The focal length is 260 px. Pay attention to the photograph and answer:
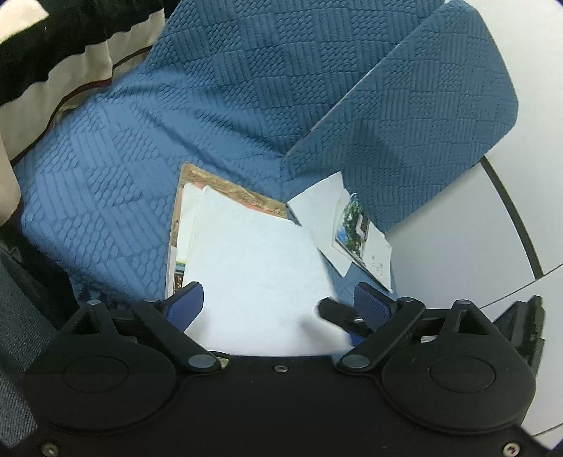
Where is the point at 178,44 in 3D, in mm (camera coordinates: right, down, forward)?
(-182, -321, 368)

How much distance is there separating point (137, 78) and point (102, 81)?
0.095 meters

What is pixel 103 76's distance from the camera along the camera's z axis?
282mm

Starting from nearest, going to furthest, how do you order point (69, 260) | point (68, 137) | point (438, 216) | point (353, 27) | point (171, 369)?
1. point (171, 369)
2. point (69, 260)
3. point (68, 137)
4. point (353, 27)
5. point (438, 216)

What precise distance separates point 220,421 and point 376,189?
0.611 metres

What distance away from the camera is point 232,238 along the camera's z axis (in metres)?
0.302

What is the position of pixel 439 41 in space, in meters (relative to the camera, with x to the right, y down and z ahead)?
(0.271, -0.312, 0.308)

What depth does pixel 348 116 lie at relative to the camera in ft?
1.403

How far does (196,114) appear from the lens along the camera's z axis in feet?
1.400

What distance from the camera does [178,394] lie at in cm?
4.7

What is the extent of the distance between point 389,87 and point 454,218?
417 mm

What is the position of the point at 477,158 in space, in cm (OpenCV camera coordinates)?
(47.0, -15.7, 49.1)

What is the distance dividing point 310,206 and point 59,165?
42.8cm

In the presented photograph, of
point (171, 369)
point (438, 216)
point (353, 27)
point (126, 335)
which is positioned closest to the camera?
point (171, 369)

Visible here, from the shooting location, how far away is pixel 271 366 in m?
0.061

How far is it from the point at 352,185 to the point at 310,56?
0.305 m

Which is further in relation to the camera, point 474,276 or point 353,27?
point 474,276

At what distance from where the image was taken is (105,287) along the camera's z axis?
23.1 centimetres

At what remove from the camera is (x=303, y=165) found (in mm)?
507

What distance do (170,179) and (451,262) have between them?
25.82 inches

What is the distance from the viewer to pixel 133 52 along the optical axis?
0.356 meters

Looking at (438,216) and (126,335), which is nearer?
(126,335)

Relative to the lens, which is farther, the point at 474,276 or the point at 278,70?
the point at 474,276
